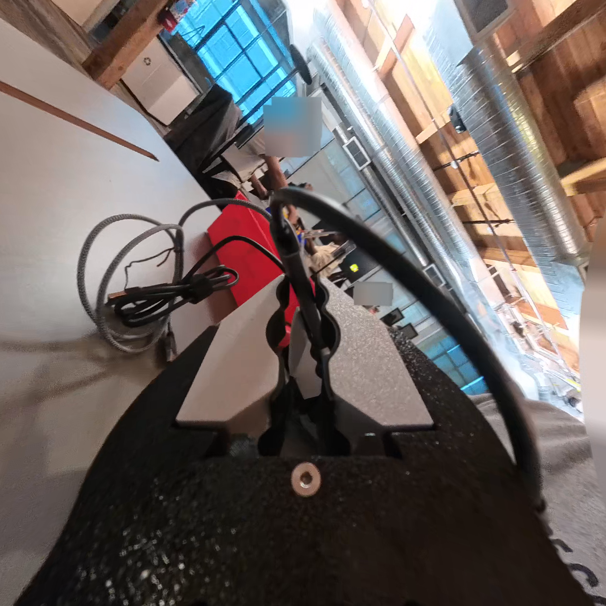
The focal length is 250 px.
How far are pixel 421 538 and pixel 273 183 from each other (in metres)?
2.45

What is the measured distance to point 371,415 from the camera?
0.07m

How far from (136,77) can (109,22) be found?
113.7 centimetres

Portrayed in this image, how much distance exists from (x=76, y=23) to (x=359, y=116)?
419.4 cm

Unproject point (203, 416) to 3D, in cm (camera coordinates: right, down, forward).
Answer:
(-2.5, 2.9, 6.5)

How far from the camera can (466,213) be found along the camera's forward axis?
4.89m

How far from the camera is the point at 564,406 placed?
4.21 m

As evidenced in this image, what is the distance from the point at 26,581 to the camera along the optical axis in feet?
0.33

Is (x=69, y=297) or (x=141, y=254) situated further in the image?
(x=141, y=254)

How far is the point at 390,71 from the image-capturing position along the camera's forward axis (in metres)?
4.16

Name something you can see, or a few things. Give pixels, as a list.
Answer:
- cable coil [137, 288]

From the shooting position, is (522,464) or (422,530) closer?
(422,530)

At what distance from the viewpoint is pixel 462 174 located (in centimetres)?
359.2

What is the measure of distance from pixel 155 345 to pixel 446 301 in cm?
23.6

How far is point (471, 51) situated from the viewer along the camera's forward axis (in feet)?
6.35

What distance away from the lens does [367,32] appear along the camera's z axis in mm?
4048

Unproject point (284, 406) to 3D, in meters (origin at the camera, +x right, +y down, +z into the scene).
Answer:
(-0.006, 0.032, 0.079)

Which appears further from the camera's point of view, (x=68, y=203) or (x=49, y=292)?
(x=68, y=203)
